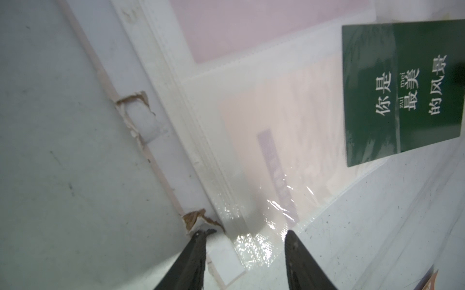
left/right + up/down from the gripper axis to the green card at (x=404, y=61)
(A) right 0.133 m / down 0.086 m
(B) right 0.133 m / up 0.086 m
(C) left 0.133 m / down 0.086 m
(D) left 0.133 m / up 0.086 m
(B)
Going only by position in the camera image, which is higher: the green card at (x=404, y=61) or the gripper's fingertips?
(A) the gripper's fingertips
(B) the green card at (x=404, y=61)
(B)
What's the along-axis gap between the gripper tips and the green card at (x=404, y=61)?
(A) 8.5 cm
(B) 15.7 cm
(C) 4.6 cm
(A)
